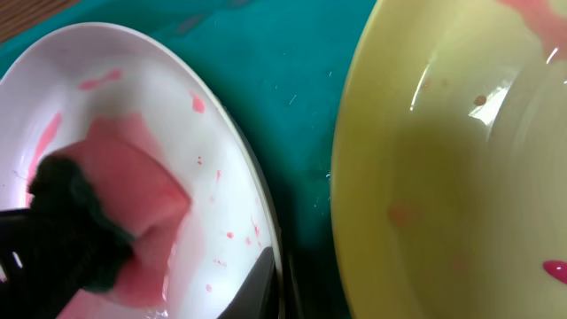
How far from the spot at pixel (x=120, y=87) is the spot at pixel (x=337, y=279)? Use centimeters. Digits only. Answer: 11.9
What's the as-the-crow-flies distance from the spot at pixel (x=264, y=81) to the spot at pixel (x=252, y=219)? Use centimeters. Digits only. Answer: 5.0
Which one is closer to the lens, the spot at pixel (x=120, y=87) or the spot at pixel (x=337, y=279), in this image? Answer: spot at pixel (x=337, y=279)
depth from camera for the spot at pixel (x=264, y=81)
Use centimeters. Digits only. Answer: 10.5
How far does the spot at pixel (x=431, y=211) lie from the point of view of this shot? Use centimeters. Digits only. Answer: 8.3
